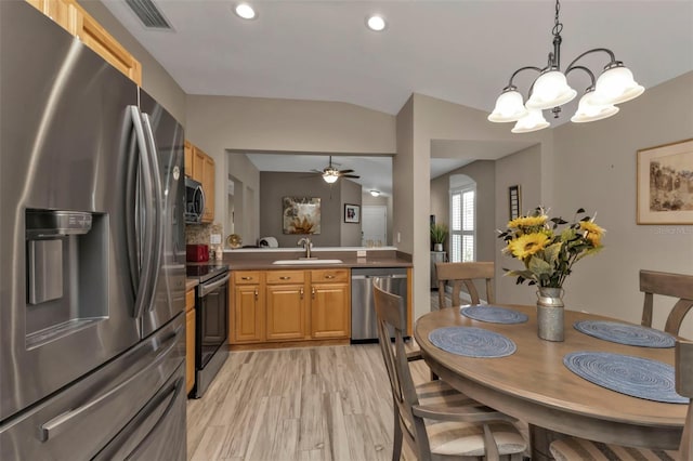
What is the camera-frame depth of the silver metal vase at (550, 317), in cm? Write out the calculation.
Edges: (550, 287), (550, 341)
True span across the view ≈ 24.9 cm
Apparent span = 341 - 287 = 54 px
Focal length ≈ 300 px
Distance = focal length · true span / apparent span = 300 · 24.9 / 54 = 138.3 cm
